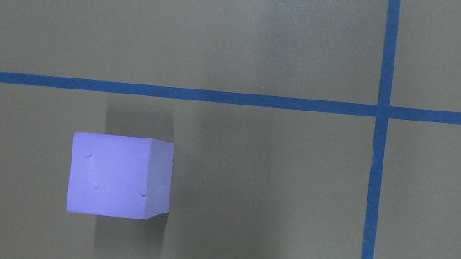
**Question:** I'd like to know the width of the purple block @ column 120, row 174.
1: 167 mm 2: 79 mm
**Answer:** 2

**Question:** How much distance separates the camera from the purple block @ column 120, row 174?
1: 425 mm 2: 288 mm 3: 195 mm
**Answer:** 2

